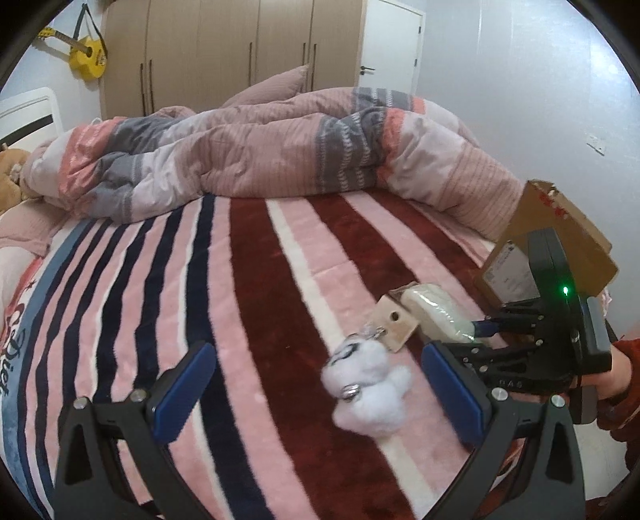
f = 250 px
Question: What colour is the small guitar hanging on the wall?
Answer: Yellow

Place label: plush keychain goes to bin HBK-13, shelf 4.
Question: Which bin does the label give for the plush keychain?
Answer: The label gives bin HBK-13.

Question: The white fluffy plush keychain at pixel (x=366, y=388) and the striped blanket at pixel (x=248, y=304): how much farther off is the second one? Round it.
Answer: My estimate is 11cm.

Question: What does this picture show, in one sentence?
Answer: It shows a bedroom seen from a gripper's camera, with a small fluffy plush keychain on a striped bed and a second hand-held gripper beside it.

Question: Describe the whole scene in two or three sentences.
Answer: A bed covered with a striped blanket fills most of the view, with a bunched-up patterned comforter at the far side and a small white plush keychain lying in front. On the right, a hand holds a black gripper device with a small green light near an open cardboard box. Behind the bed are tall beige wardrobe doors, a white door and a small yellow guitar hanging on the wall.

